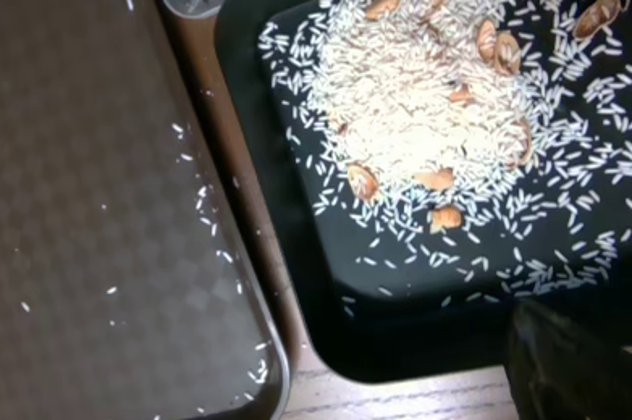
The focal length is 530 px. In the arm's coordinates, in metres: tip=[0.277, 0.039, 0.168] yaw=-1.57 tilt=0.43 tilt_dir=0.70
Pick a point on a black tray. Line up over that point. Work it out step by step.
Black tray: at (403, 340)
Where the gripper would land: (342, 189)
Offset right in the picture: about 0.033 m
Offset up in the picture: about -0.073 m
Picture right, in the arm's axes = (cos(yaw), sin(yaw)) = (cos(-1.57), sin(-1.57)) = (0.001, -1.000)
Picture up, in the arm's axes = (-sin(yaw), cos(yaw)) = (1.000, 0.001)
Move = offset right * picture right + offset up * picture up = 0.033 * (0.001, -1.000) + (-0.073) * (1.000, 0.001) = (-0.073, -0.033) m
New position = tip + move = (0.277, 0.039) + (-0.073, -0.033) = (0.204, 0.006) m
Length of the move = sqrt((-0.073)^2 + (-0.033)^2) = 0.080 m
Lined up already (within 0.02 m)? 0.080 >= 0.02, so no
